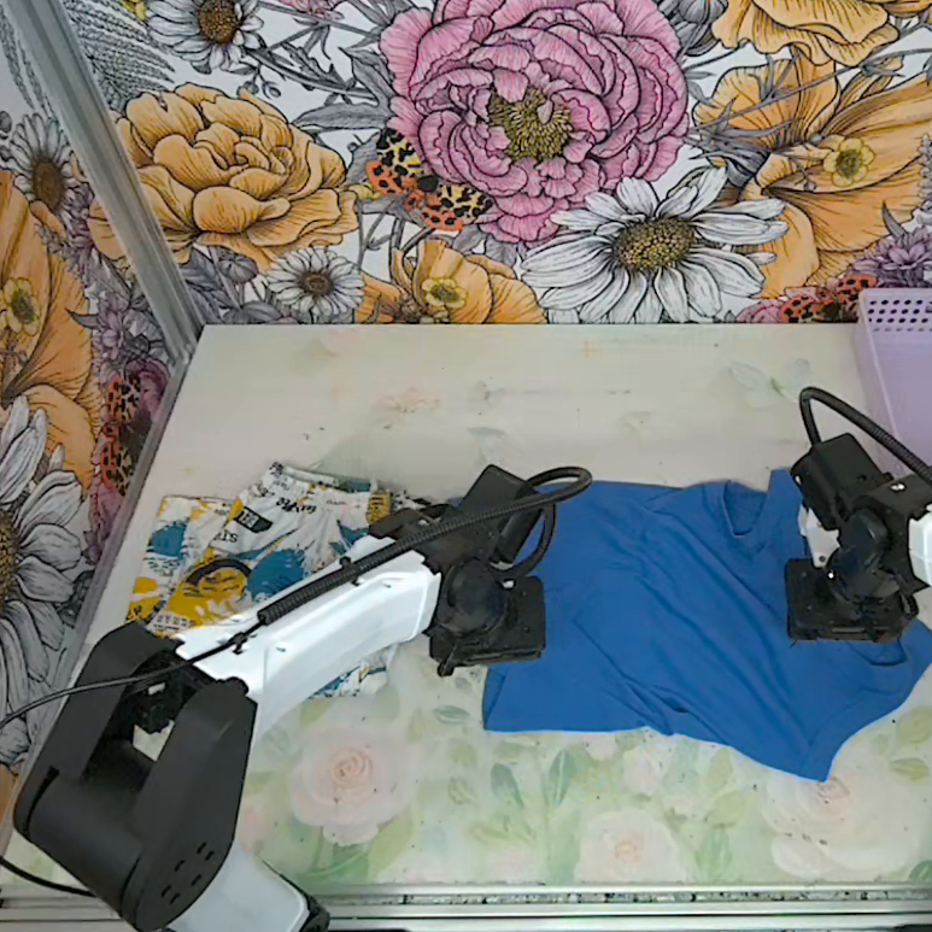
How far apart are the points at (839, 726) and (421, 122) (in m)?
0.783
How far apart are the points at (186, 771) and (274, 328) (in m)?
0.901
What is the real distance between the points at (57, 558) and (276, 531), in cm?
22.9
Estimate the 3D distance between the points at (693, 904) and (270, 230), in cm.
89.7
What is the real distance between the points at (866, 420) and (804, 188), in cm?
51.1
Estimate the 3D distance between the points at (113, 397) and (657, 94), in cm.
73.0
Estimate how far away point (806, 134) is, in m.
1.055
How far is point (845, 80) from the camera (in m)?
1.006
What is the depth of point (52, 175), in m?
0.976
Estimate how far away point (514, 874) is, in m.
0.810
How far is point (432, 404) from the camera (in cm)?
115.6
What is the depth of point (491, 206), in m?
1.130
